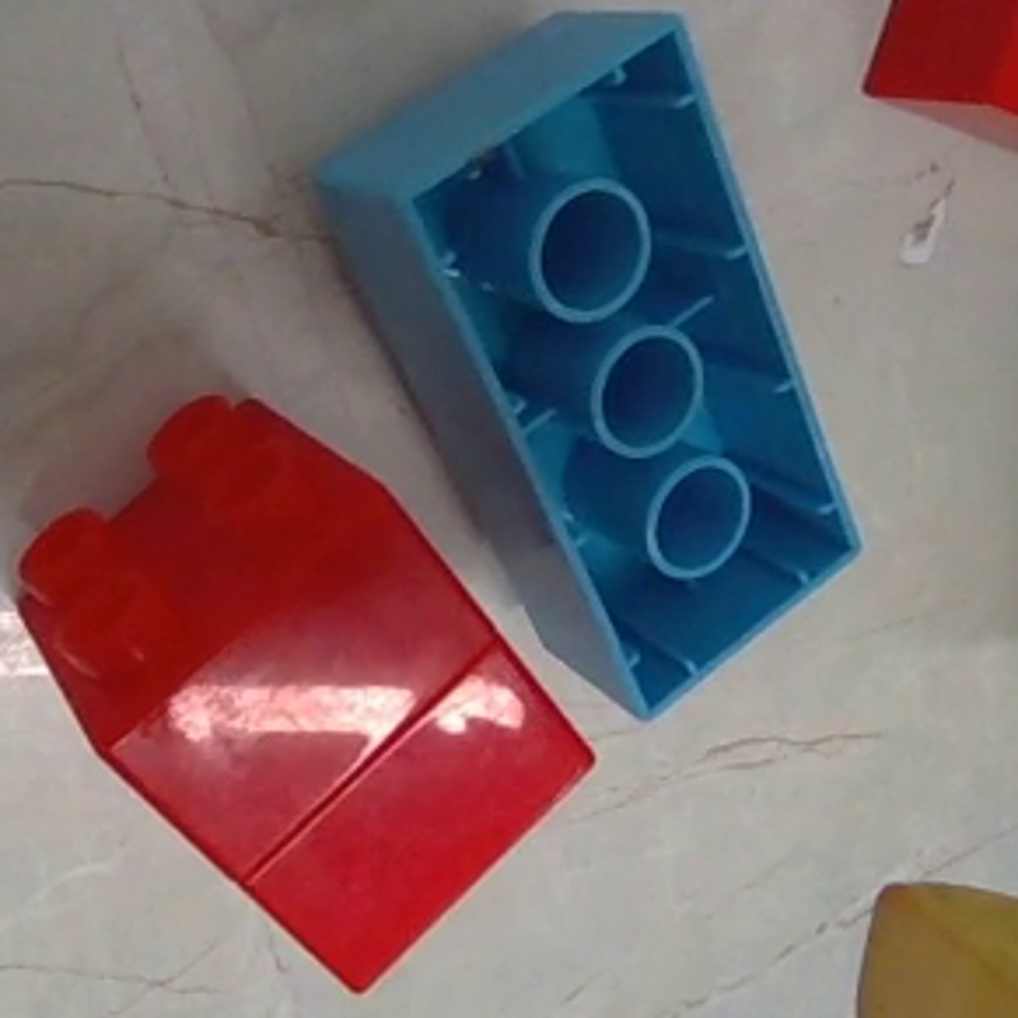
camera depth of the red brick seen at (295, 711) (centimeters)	11
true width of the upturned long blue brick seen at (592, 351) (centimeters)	4
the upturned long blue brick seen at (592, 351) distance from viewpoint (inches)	5
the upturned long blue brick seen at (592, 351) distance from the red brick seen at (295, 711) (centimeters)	4
